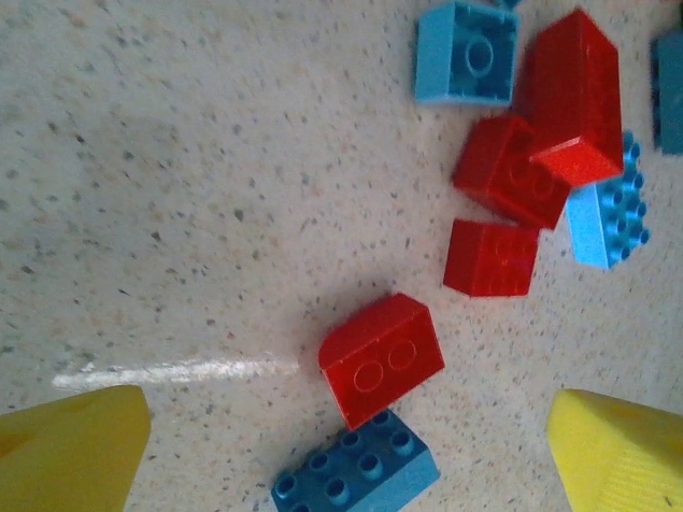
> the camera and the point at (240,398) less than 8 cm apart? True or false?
False
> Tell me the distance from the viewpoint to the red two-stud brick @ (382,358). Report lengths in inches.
That's 6.3 in.
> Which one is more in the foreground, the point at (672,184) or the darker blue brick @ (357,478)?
The darker blue brick @ (357,478) is nearer the lens.
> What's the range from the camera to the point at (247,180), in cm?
The point at (247,180) sits about 14.5 cm away.
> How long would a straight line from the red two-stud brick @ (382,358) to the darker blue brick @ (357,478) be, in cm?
It's about 5.1 cm.
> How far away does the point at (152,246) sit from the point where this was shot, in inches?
It's about 5.4 in away.
